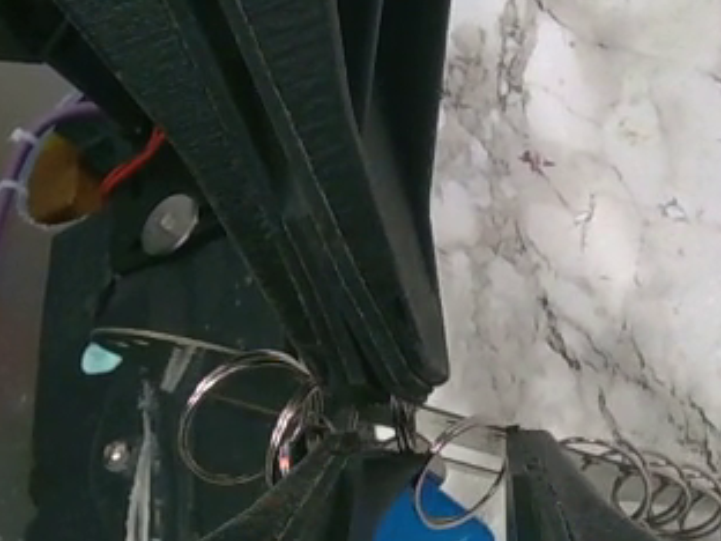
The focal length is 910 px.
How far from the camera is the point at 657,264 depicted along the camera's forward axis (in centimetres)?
26.9

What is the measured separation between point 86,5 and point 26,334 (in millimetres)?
341

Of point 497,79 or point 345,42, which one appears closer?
point 345,42

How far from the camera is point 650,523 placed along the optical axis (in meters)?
0.233

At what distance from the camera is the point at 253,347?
13.61 inches

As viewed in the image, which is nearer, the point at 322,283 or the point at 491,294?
the point at 322,283

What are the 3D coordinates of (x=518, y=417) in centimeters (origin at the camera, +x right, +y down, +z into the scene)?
(4.8, 4.4, 26.9)

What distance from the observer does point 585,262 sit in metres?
0.283

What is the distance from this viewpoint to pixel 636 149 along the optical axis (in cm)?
29.4

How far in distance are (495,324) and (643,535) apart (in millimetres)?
200

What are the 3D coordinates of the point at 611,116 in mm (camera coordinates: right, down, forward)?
(86, -53, 307)

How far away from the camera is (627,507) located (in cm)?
23.8

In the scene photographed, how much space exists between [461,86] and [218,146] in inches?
9.95

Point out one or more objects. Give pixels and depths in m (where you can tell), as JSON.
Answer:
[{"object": "coil-like keyring", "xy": [696, 500]}, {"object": "blue key", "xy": [430, 539], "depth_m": 0.151}, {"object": "marble table", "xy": [696, 119], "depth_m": 0.287}]

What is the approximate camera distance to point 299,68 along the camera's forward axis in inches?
4.33

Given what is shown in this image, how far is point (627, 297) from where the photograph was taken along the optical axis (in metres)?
0.269

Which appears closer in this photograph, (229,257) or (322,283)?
(322,283)

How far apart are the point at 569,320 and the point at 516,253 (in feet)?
0.114
